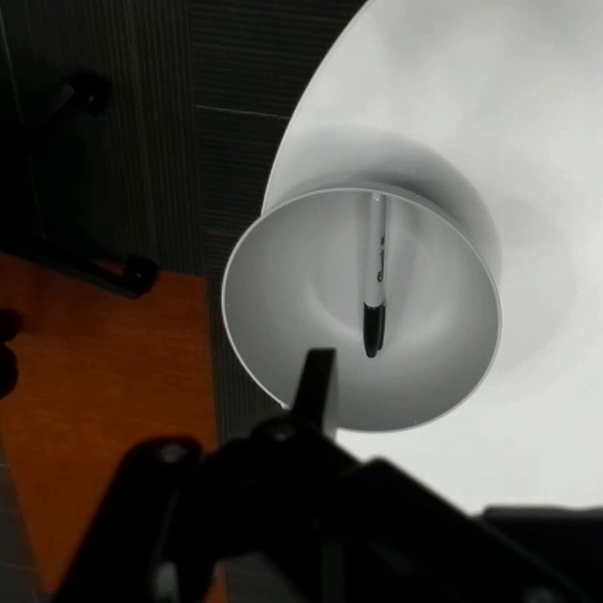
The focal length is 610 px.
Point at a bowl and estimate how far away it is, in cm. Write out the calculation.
Location: (422, 380)
Edge pixels: (360, 188), (360, 430)
Span in pixels = 430 - 188 = 242 px
True span: about 16.0 cm
Depth = focal length * true span / span in pixels = 610 * 16.0 / 242 = 40.3 cm
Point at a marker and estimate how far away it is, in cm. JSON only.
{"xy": [376, 260], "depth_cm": 39.4}
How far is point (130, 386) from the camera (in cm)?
151.2
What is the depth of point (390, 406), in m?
0.421
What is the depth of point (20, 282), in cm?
140.4
